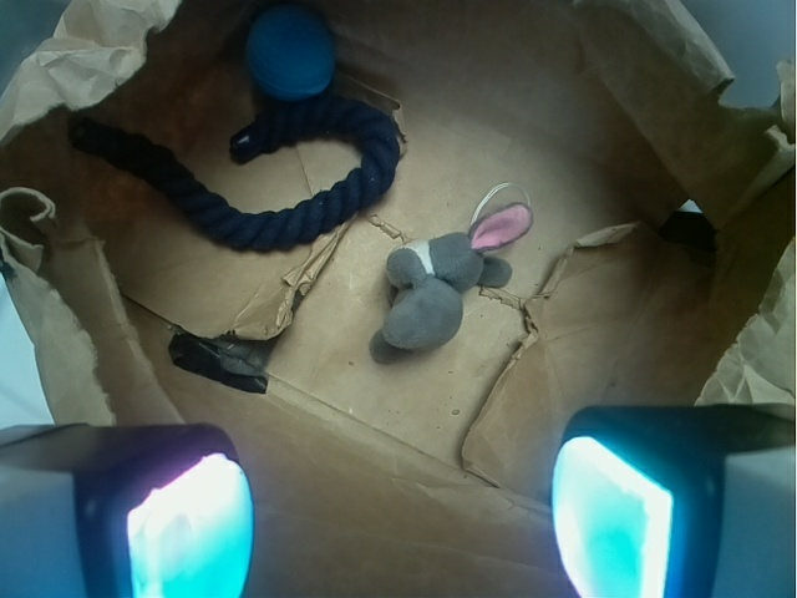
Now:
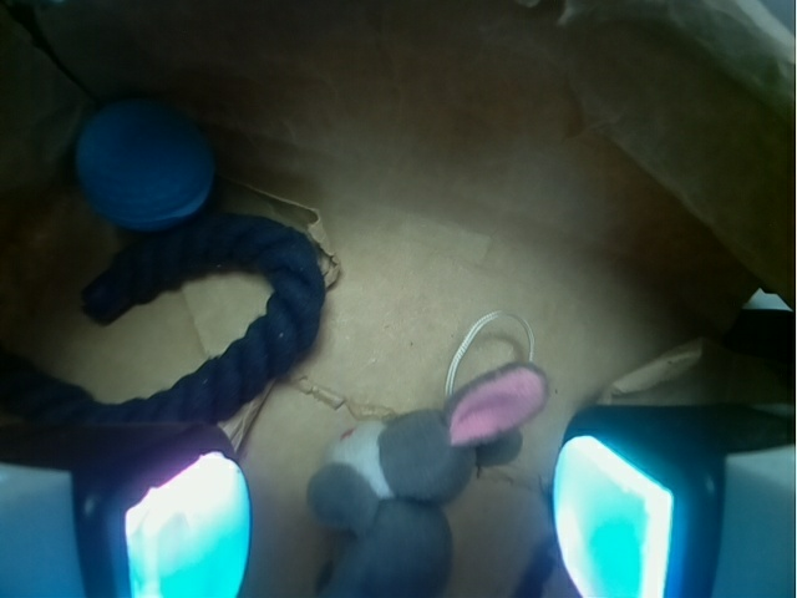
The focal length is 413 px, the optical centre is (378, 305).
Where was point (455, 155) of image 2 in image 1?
[497, 75]
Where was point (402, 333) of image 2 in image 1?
[443, 196]
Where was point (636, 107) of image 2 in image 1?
[614, 59]
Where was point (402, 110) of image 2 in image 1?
[467, 38]
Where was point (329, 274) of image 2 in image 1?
[401, 148]
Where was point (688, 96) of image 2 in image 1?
[642, 56]
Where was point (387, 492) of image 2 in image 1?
[431, 270]
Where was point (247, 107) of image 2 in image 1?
[358, 21]
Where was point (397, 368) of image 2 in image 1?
[437, 218]
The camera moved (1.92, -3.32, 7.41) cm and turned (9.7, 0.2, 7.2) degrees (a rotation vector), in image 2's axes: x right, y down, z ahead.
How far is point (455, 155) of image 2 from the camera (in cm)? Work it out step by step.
Match in image 1: (497, 75)
Lens distortion: small
With the camera's turn undone = (497, 75) rotated by (-9.7, -0.2, -7.2) degrees = (463, 148)
Parallax in x = 463 - 455 = 8 px, too small to triangulate
Depth by eye ≈ 13.7 cm
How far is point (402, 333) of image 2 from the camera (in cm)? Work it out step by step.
Match in image 1: (443, 196)
Lens distortion: small
With the camera's turn undone = (443, 196) rotated by (-9.7, -0.2, -7.2) degrees = (430, 261)
Parallax in y = 261 - 333 = -72 px
Pixels from centre = 261 - 305 = -44 px
Depth = (focal length × move down - pixels from centre × move ahead) / parallax = (413 × (-3.32) - (-44) × 7.41) / (-72) = (-1371.16 - (-326.04)) / (-72) = -1045.12 / (-72) = 14.5 cm
